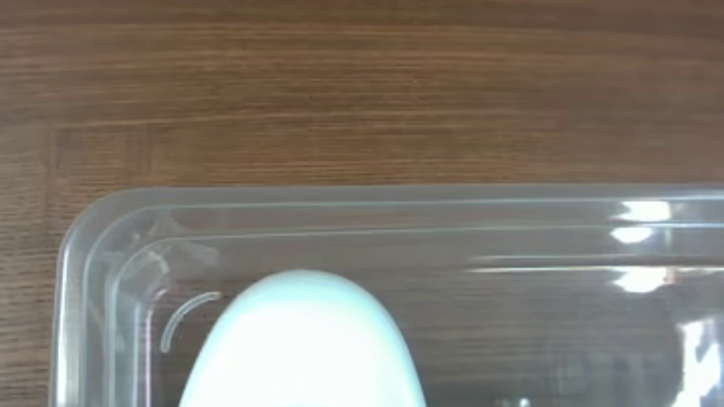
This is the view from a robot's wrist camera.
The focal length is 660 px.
### Estimate the distance between the camera and the spot at (698, 365). [millimeters]
296

### Quick one: depth of the spot at (13, 256) in millimeters?
244

### Roughly how far is the spot at (65, 17) from the spot at (698, 365) in the actual scene in millimeters?
315

